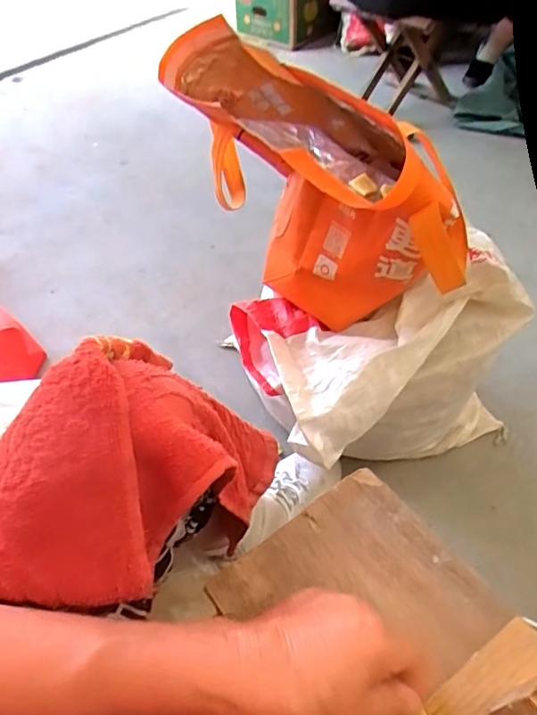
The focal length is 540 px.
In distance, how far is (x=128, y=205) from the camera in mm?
1298

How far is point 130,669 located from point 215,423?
0.172 m

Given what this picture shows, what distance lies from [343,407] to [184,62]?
40.8cm

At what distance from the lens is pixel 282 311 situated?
635mm

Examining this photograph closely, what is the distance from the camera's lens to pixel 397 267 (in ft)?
1.741

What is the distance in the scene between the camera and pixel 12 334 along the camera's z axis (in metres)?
0.933

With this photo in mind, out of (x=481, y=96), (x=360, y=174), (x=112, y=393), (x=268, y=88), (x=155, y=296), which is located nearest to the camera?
(x=112, y=393)

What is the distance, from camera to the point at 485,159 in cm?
152.8

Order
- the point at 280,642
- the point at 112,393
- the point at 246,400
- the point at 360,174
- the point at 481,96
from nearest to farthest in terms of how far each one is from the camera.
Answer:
1. the point at 280,642
2. the point at 112,393
3. the point at 360,174
4. the point at 246,400
5. the point at 481,96

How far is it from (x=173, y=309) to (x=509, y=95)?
1.327 meters

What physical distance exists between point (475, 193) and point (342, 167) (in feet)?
3.426

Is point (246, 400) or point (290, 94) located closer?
point (290, 94)

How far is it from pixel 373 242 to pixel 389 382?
143 millimetres

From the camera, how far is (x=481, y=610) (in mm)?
368

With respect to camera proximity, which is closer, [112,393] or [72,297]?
[112,393]

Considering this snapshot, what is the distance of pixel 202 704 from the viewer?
0.858ft

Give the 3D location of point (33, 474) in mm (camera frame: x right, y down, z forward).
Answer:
(-136, 68, 314)

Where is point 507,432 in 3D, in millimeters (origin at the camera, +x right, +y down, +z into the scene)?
(374, 118, 849)

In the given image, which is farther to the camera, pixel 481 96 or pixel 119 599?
pixel 481 96

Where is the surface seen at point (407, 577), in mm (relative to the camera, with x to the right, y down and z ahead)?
(99, 157, 387)

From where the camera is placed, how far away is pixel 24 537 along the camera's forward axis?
0.306 m

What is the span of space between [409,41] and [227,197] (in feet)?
4.553

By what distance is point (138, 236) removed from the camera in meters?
1.207
